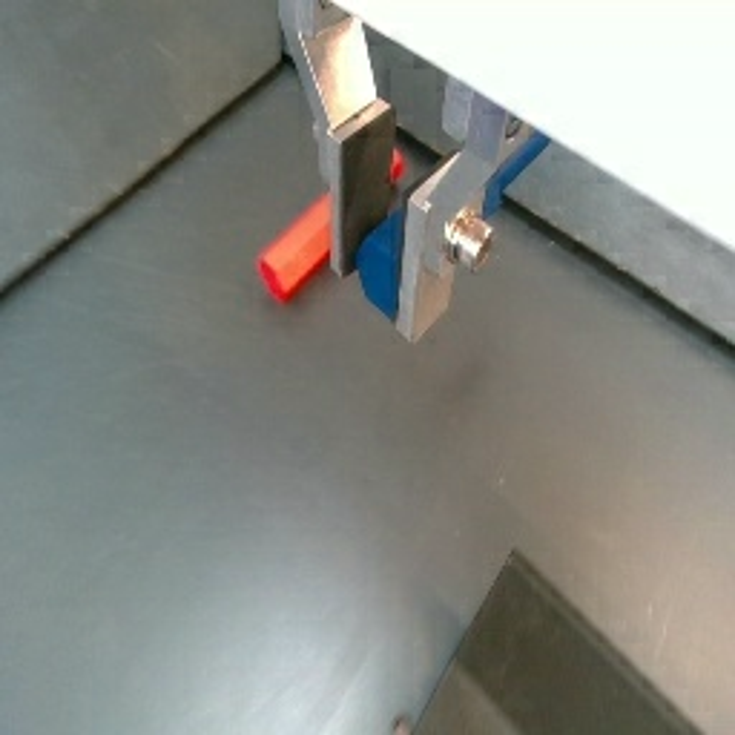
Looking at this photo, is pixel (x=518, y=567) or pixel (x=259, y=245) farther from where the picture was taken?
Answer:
pixel (x=259, y=245)
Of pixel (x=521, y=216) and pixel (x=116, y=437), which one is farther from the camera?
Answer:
pixel (x=521, y=216)
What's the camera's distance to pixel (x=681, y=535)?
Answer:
about 18.7 centimetres
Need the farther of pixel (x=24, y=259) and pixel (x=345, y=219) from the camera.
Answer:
pixel (x=24, y=259)
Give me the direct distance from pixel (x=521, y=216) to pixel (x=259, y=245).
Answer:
about 15.6 centimetres
